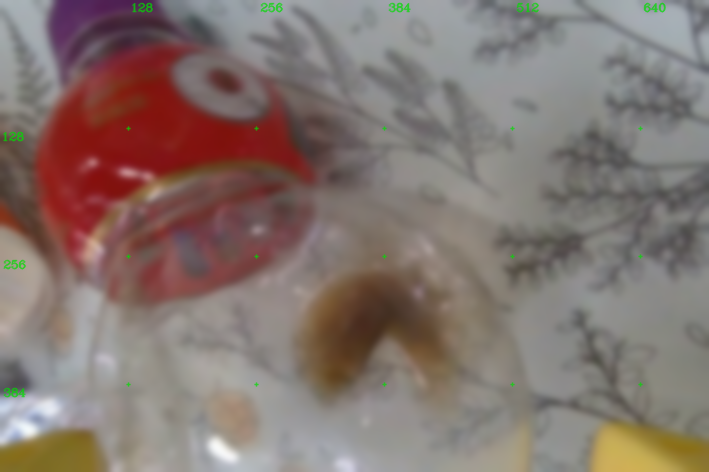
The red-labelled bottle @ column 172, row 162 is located 6cm from the end effector's fingertips.
